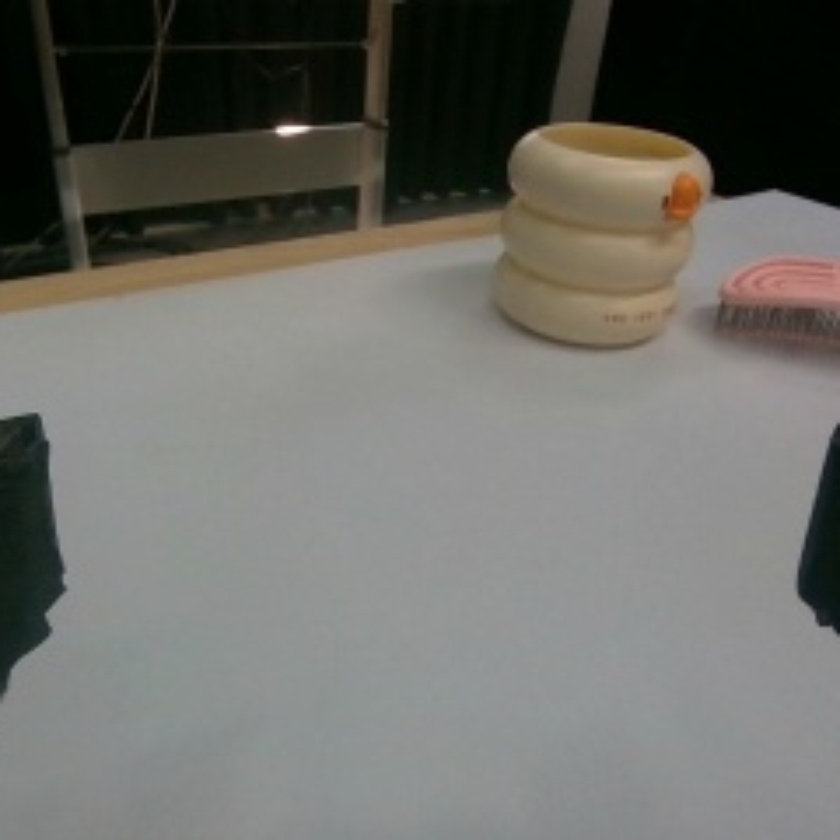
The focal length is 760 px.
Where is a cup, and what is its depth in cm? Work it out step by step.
Location: (610, 183)
Edges: (501, 221), (692, 246)
Size in pixels = sqrt((692 - 501)^2 + (246 - 221)^2) = 193 px
True size: about 9.8 cm
Distance from the camera = focal length * true size / size in pixels = 760 * 9.8 / 193 = 38.6 cm
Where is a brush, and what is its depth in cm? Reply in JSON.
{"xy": [838, 306], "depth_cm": 39.9}
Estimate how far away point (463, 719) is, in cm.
21.5
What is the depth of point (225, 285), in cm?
46.7
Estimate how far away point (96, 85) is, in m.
1.821
